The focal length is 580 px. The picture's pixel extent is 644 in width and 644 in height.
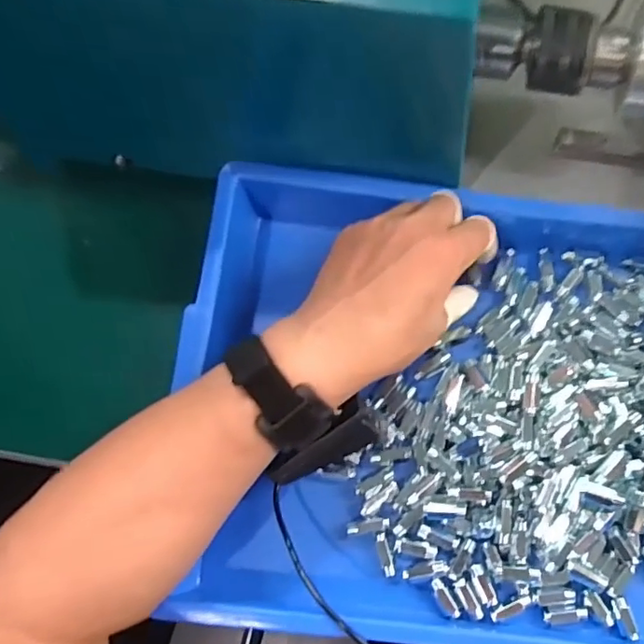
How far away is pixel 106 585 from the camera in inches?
11.57

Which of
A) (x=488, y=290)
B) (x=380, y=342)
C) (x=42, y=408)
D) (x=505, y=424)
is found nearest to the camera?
(x=380, y=342)

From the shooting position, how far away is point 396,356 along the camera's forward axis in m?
0.32

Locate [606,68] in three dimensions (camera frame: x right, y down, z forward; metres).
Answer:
(0.163, -0.138, 0.345)

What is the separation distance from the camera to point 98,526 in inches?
11.85

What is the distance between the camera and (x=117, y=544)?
30.0 cm

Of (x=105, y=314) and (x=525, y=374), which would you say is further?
(x=105, y=314)

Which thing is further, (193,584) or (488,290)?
(488,290)

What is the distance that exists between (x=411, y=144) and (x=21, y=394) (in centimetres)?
66.2

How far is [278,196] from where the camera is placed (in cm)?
45.9

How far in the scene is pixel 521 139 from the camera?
1.374ft

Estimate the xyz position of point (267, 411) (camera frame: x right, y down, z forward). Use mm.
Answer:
(-27, 49, 306)

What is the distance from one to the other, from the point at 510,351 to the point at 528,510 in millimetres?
110

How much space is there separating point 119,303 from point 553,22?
2.474 ft

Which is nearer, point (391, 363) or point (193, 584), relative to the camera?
point (391, 363)

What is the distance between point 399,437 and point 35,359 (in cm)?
64.6

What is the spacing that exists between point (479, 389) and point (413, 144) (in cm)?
16.8

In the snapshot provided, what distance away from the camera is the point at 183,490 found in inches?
12.26

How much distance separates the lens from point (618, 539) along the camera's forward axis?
321mm

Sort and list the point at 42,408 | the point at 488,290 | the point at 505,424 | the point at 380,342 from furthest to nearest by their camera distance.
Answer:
the point at 42,408, the point at 488,290, the point at 505,424, the point at 380,342

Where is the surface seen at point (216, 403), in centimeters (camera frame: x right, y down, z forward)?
(-5.2, 4.5, 30.8)

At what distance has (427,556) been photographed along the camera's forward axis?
343 mm

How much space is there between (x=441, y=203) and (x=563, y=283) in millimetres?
104
